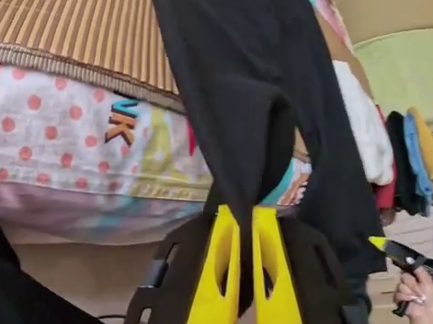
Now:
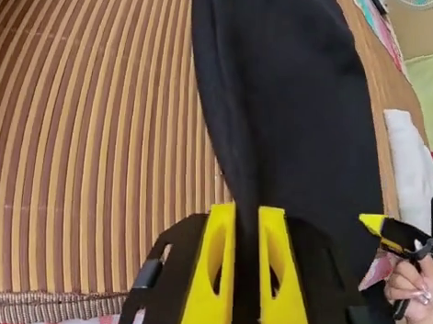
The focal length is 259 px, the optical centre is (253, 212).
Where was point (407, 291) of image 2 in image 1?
moved
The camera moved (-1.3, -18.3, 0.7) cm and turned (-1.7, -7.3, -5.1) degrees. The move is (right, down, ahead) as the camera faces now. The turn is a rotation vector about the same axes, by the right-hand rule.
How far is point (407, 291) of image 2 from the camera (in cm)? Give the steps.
Same point in image 1: it moved, so can't triangulate
Estimated depth ~ 31.6 cm
